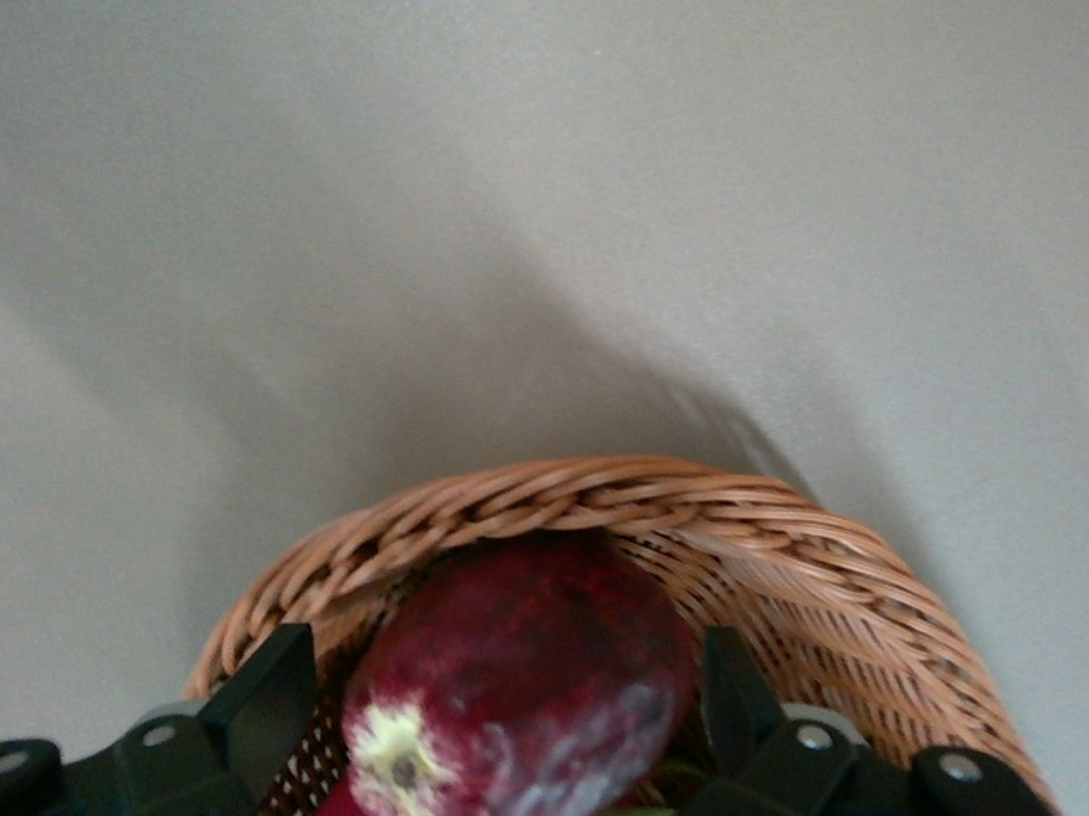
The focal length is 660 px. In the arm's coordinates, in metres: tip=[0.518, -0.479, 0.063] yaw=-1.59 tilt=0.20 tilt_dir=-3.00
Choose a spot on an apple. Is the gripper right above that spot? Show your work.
Apple: pixel (519, 680)
Where the gripper would land: (508, 664)
Offset right in the image ≈ 0.003 m
Offset up in the image ≈ 0.004 m
Image right, in the arm's axes = (cos(yaw), sin(yaw)) = (cos(-1.59), sin(-1.59)) = (-0.019, -1.000)
Image up, in the arm's axes = (-sin(yaw), cos(yaw)) = (1.000, -0.019)
Move = offset right × image right + offset up × image up = 0.003 × (-0.019, -1.000) + 0.004 × (1.000, -0.019) = (0.004, -0.003) m
Goal = tip + move = (0.518, -0.479) + (0.004, -0.003) = (0.522, -0.482) m
Distance to move = √(0.004² + (-0.003)²) = 0.005 m
Lined up (within 0.02 m)? 0.005 < 0.02, so yes
